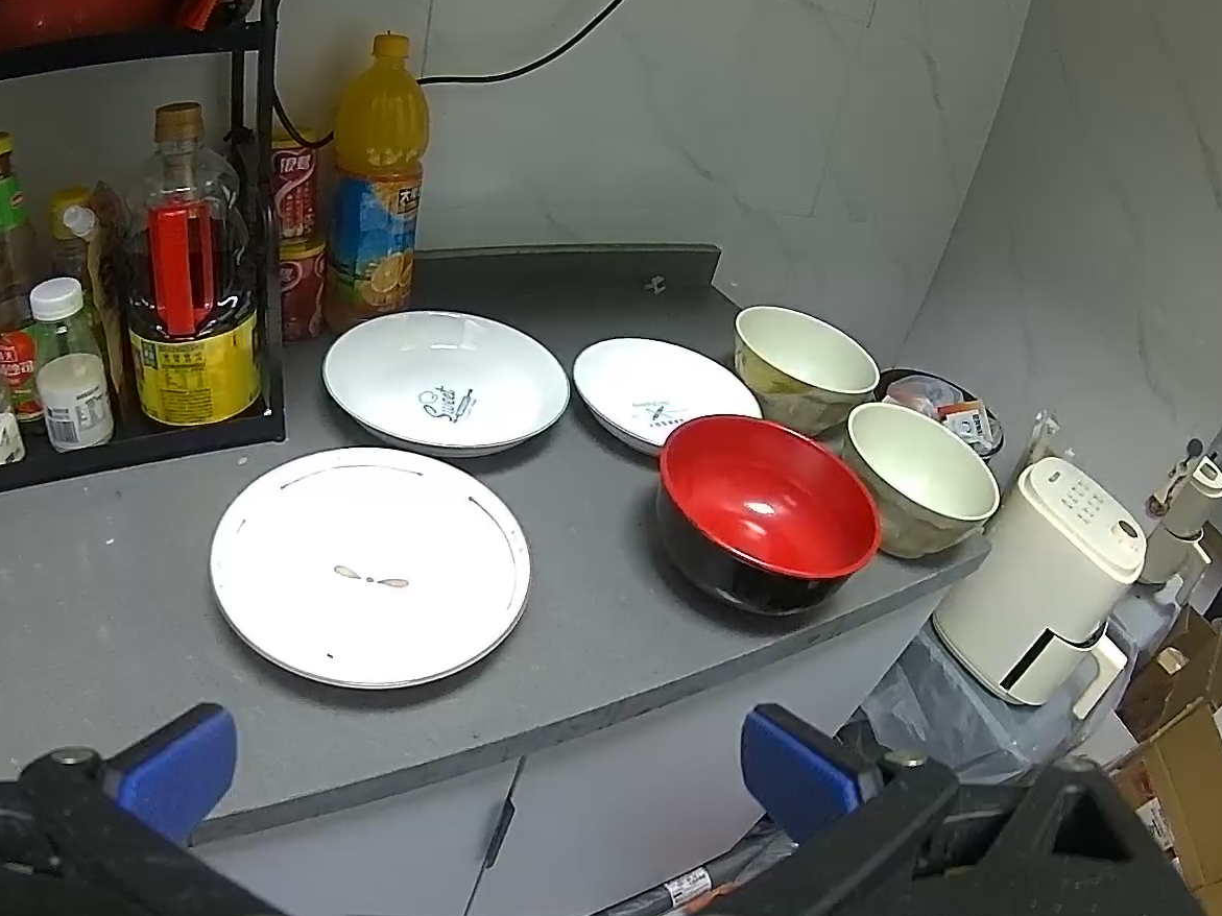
**Question:** Determine the physical width of the flat white plate at x=369, y=565. Answer in mm. Leave out the unit.
**Answer:** 195

**Question:** How far into the scene is the orange juice bottle, counting from the camera in mm? Leave out the unit.
**Answer:** 590

**Question:** what is distance between the grey counter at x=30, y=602 and the deep white plate at x=445, y=380
Answer in mm. Leave out the unit.
**Answer:** 383

**Question:** So how far away from us is the red-and-black bowl in this picture in mm? Leave out the unit.
**Answer:** 562

